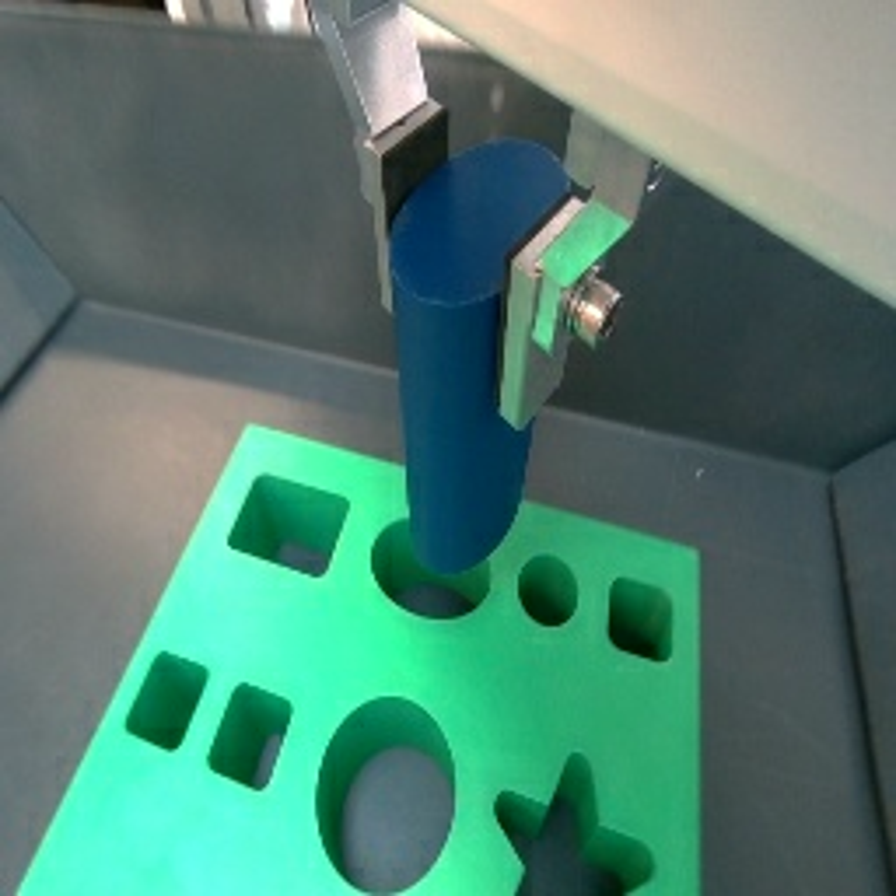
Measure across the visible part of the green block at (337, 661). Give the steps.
Physical size ≈ 23.6 cm
Edges: (134, 661), (698, 661)
Apparent size = 698 - 134 = 564 px
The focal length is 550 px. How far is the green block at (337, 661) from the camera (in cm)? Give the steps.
Depth = focal length * physical size / apparent size = 550 * 23.6 / 564 = 23.0 cm
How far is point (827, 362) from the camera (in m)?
0.29
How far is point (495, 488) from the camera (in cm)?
16.6
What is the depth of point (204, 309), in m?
0.40
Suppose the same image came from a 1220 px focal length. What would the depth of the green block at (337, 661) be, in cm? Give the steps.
Depth = focal length * physical size / apparent size = 1220 * 23.6 / 564 = 51.0 cm
